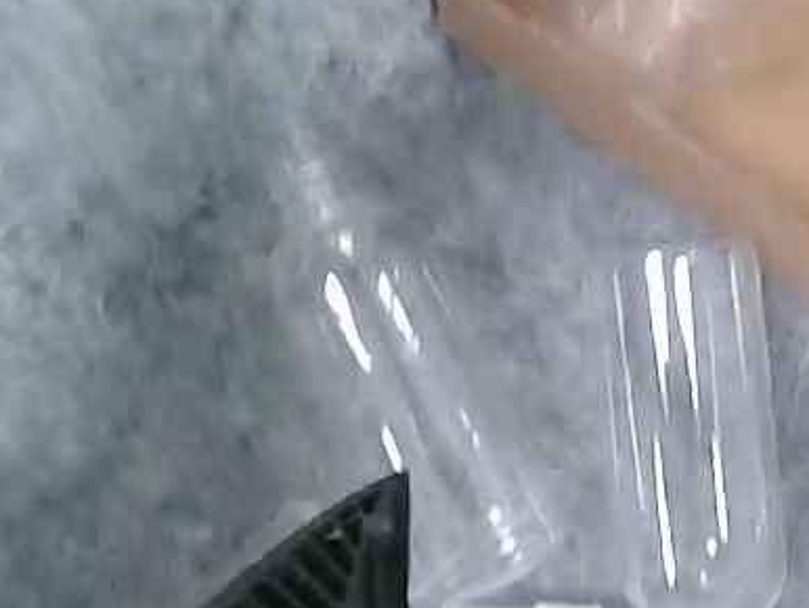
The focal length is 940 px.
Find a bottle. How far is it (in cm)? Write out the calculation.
Pixel: (367, 311)
Edge pixels: (288, 168), (475, 596)
Apparent size = √((475 − 288)² + (596 − 168)²) = 467 px
Real size ≈ 12.2 cm
Distance from the camera = focal length × real size ÷ apparent size = 940 × 12.2 ÷ 467 = 24.6 cm
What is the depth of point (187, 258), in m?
0.243
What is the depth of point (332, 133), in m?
0.245
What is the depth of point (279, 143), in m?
0.245
